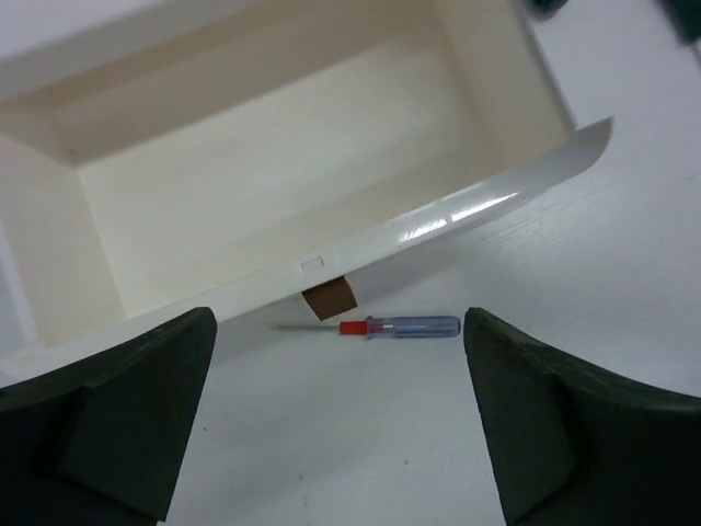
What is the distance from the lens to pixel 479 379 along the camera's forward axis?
13.2 centimetres

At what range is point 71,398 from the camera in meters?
0.076

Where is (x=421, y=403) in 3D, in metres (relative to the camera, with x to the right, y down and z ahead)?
(0.059, 0.118, 0.375)

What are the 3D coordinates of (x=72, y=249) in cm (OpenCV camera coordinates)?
(-13.9, -1.0, 21.0)

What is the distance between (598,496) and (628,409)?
2.0 centimetres

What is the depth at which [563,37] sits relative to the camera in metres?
0.410

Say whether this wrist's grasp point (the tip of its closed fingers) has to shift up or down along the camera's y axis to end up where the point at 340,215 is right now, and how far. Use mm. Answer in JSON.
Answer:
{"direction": "up", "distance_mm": 46}

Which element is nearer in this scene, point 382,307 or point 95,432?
point 95,432

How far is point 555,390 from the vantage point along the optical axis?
0.081 m

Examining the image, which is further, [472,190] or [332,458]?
[332,458]

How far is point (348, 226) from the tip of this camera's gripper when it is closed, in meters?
0.093

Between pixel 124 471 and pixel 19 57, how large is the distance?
168mm

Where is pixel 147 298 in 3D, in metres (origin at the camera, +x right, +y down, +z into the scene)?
(-0.111, 0.016, 0.230)

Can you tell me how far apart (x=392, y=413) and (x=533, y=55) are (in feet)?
0.969

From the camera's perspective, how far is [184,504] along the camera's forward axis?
14.73 inches

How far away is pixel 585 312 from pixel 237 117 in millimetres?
330

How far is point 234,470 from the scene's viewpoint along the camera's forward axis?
375 mm

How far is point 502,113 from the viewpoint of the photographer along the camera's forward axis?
0.709 feet

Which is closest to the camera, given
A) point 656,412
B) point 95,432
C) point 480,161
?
point 656,412

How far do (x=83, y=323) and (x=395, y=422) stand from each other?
264 millimetres

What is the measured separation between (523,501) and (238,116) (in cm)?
22.0

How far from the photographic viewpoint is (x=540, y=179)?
174 mm

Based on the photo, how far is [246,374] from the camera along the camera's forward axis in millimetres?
384

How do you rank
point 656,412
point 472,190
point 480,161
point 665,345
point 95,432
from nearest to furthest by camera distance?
point 656,412 < point 95,432 < point 472,190 < point 480,161 < point 665,345

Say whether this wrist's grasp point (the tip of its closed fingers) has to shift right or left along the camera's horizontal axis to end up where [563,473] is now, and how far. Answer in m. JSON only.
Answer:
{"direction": "right", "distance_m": 0.045}

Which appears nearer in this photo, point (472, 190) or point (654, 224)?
point (472, 190)

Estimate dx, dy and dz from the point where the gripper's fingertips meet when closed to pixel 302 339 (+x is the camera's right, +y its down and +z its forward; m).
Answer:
(-0.039, 0.047, 0.236)
